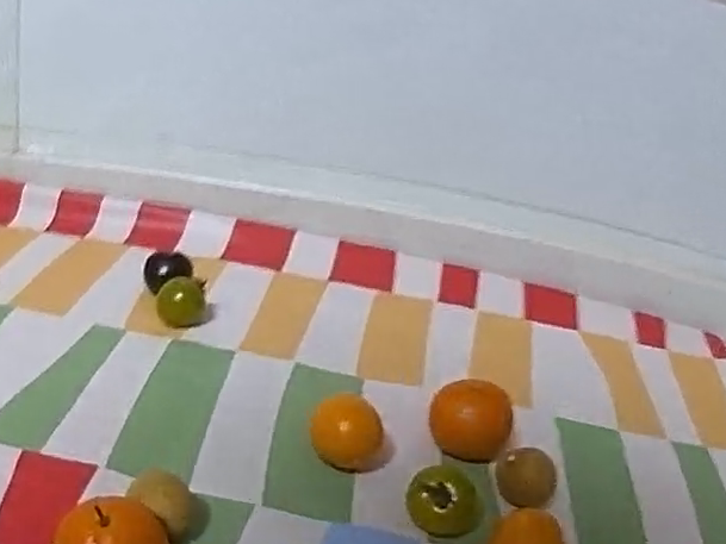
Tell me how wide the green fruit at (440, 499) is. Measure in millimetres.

Approx. 31 millimeters.

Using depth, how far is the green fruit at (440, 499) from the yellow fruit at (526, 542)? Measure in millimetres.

Approx. 41 millimeters.

